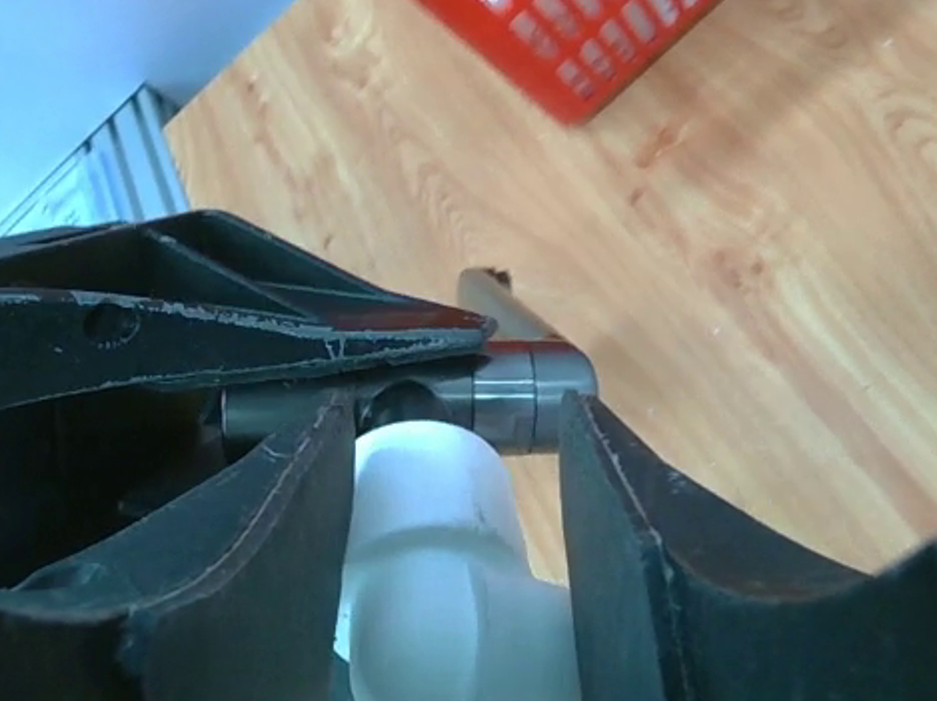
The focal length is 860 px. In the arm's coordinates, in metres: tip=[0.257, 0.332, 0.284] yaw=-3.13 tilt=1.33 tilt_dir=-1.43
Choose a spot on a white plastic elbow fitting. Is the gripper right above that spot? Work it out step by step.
White plastic elbow fitting: pixel (452, 622)
Where the gripper would land: (751, 572)
Offset right in the image ≈ 0.010 m (measured in the arm's xy plane; from this camera angle, the point appears left of the landing spot)
Offset up in the image ≈ -0.036 m
Image right, in the arm's axes = (cos(yaw), sin(yaw)) = (cos(-3.13), sin(-3.13)) = (-1.000, -0.012)
Image up, in the arm's axes = (-sin(yaw), cos(yaw)) = (0.012, -1.000)
Move = offset right × image right + offset up × image up = 0.010 × (-1.000, -0.012) + (-0.036) × (0.012, -1.000) = (-0.010, 0.036) m
Goal = tip + move = (0.257, 0.332) + (-0.010, 0.036) = (0.247, 0.368) m
Distance to move = √((-0.010)² + 0.036²) = 0.037 m
Lined up (within 0.02 m)? 0.037 ≥ 0.02, so no
